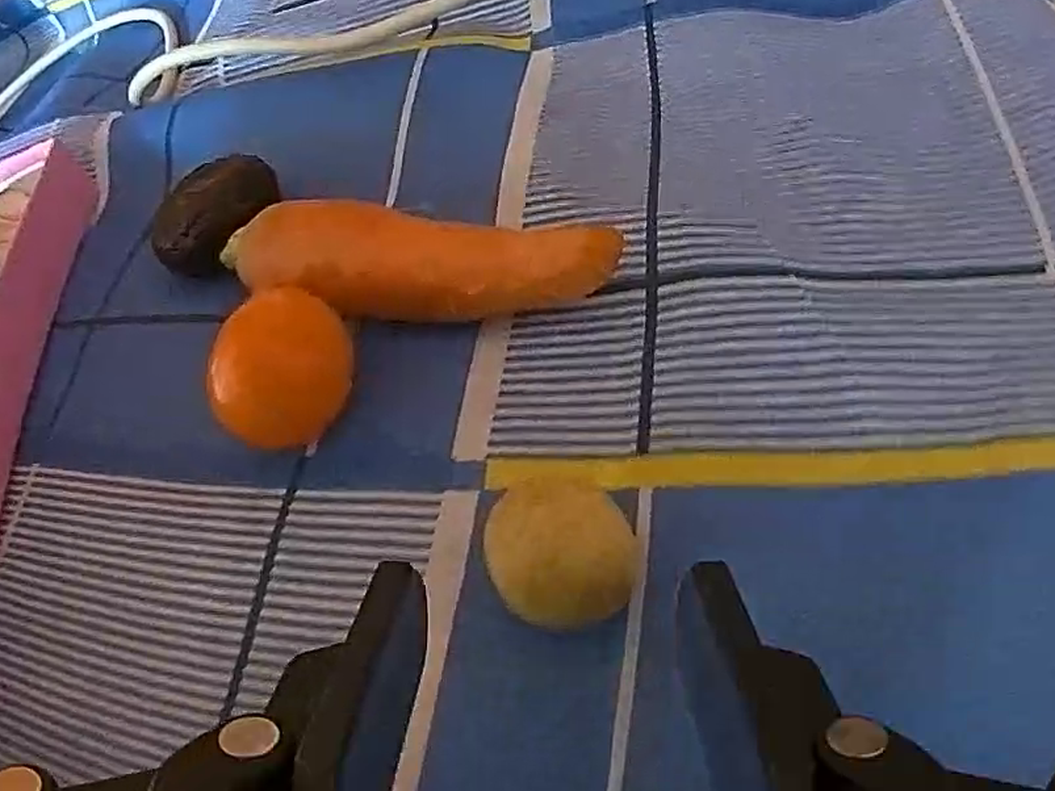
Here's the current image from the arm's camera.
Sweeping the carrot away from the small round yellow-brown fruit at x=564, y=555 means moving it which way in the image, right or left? Left
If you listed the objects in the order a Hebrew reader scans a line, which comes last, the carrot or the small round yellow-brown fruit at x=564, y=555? The carrot
